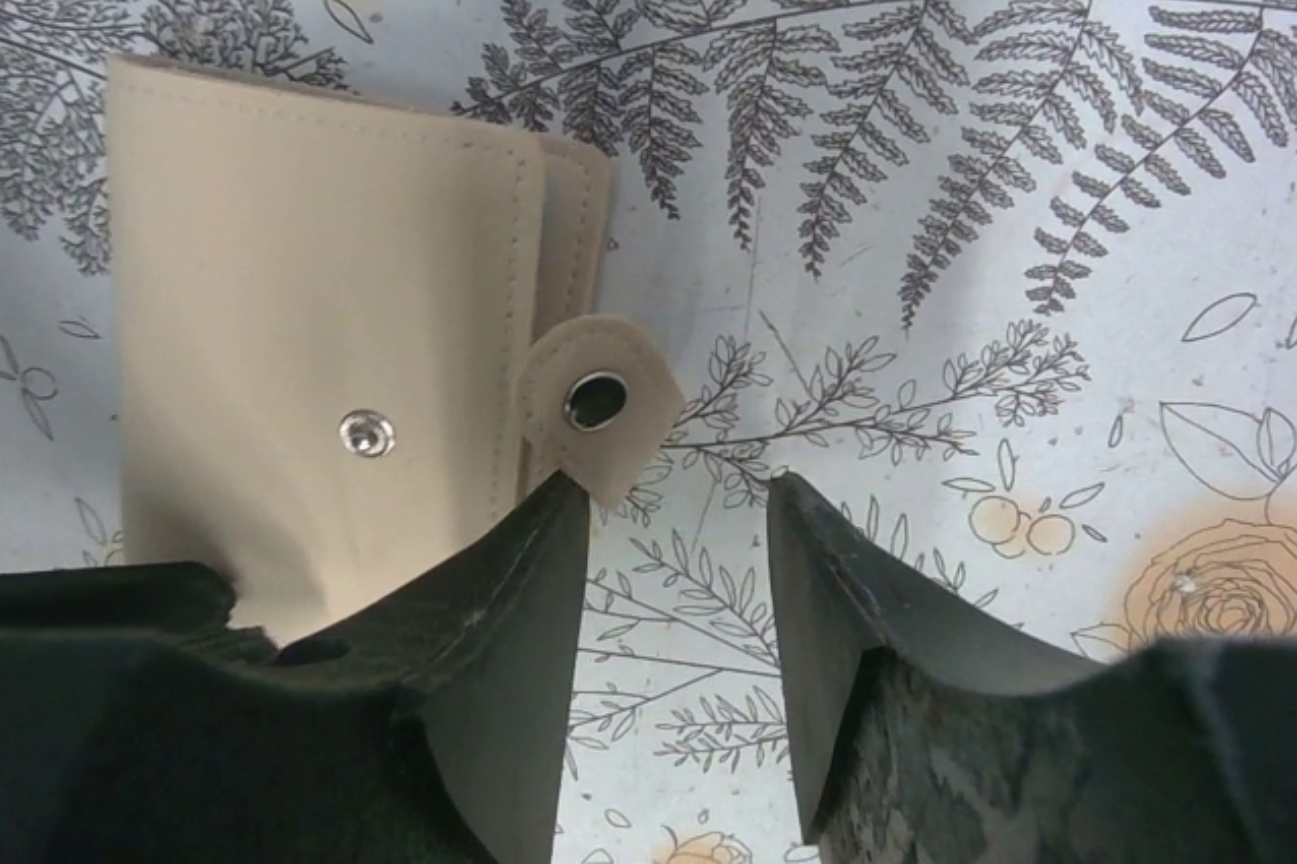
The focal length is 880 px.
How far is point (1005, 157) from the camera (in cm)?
13.9
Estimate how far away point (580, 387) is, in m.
0.14
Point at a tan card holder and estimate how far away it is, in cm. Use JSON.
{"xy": [358, 238], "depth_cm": 12.8}
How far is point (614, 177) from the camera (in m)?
0.14
